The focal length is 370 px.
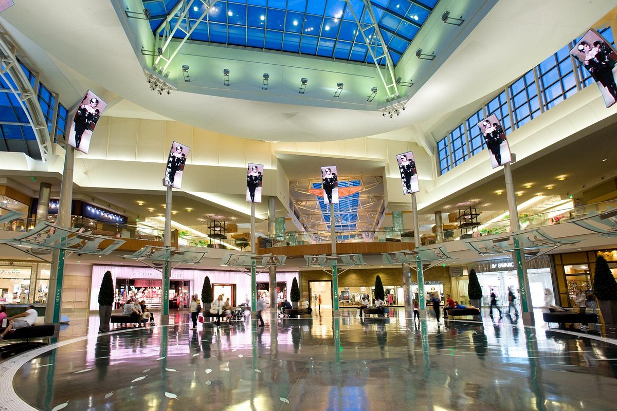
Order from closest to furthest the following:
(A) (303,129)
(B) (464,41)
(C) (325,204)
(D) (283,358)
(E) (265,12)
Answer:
(D) (283,358), (B) (464,41), (E) (265,12), (A) (303,129), (C) (325,204)

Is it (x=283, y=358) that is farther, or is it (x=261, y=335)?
(x=261, y=335)

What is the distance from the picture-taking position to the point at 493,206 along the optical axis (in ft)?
103

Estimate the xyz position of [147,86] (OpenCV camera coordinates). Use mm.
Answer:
(-8378, -6233, 19109)

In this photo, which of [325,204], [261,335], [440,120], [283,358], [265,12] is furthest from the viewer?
[325,204]

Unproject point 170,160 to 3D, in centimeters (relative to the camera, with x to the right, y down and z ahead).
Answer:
(-798, -260, 2117)

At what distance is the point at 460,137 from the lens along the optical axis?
30.8 meters

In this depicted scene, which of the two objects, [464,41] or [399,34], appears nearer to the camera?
[464,41]

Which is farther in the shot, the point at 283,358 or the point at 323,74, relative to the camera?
the point at 323,74

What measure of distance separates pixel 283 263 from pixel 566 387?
18.3 meters

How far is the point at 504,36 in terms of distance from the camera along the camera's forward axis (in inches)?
626

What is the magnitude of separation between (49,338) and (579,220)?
1751 centimetres

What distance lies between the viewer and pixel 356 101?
22.8 m

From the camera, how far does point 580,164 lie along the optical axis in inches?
798

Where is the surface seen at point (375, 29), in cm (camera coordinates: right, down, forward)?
(348, -916, 1902)

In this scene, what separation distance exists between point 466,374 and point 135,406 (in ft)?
16.4

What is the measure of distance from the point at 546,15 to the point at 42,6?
760 inches

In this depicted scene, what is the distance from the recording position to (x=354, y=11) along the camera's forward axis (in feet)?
63.7

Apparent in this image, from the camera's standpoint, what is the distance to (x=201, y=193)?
27.8m

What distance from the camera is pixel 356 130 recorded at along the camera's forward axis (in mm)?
25375

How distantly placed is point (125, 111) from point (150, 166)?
462 centimetres

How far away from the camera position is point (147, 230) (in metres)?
25.1

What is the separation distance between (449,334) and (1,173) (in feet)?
80.4
